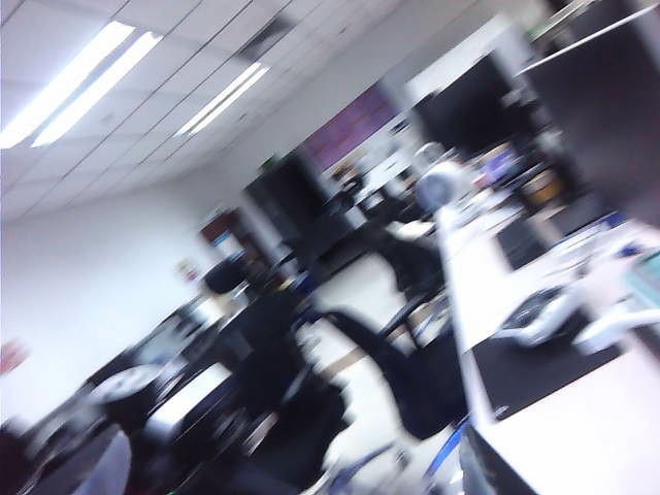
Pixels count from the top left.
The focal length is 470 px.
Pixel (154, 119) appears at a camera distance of 14.5 ft.
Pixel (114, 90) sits 11.5 ft from the camera.
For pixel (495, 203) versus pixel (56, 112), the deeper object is pixel (56, 112).
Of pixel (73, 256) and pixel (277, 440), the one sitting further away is pixel (73, 256).
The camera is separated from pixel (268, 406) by 7.1 ft.
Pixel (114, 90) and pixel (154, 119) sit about 3.0 ft from each other.
